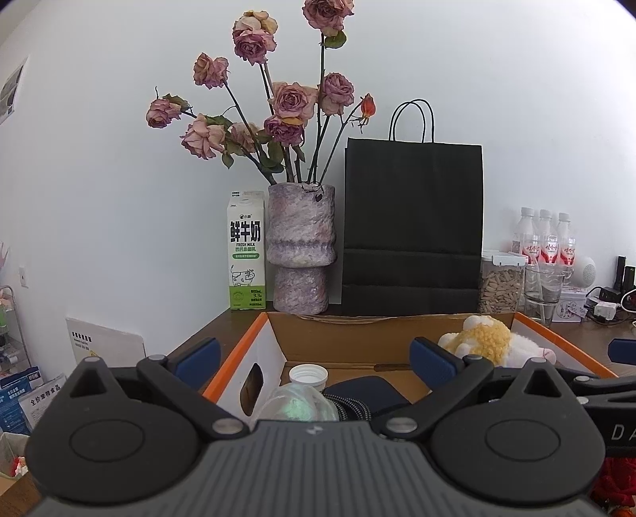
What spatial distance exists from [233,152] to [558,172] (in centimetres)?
74.1

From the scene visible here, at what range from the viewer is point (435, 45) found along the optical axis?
517 millimetres

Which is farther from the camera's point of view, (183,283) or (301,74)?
(183,283)

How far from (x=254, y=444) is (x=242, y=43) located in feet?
1.53

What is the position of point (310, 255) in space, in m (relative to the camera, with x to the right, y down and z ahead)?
(-0.009, -0.018, 0.519)

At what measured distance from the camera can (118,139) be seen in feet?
2.18

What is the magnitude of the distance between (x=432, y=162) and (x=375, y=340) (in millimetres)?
336

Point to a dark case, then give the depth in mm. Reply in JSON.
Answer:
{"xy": [365, 389], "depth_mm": 254}

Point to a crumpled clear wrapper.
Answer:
[298,405]

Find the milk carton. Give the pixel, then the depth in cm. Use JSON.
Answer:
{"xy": [246, 262], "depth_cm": 56.4}

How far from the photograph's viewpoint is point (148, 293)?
0.72 meters

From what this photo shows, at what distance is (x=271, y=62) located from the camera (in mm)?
579

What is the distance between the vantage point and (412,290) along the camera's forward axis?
1.671 feet

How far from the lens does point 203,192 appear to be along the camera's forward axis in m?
0.66

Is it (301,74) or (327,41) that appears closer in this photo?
(327,41)

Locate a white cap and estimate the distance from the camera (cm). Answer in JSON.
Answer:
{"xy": [308, 375], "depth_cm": 30.4}

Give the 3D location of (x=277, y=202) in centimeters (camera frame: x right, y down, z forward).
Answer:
(-6.8, -11.3, 51.7)

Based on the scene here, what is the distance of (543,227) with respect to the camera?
0.52 metres

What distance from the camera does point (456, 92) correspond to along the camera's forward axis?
0.53 metres

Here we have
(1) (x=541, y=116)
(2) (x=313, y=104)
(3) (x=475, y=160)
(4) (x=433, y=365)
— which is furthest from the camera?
(1) (x=541, y=116)

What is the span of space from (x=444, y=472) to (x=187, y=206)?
2.407 ft
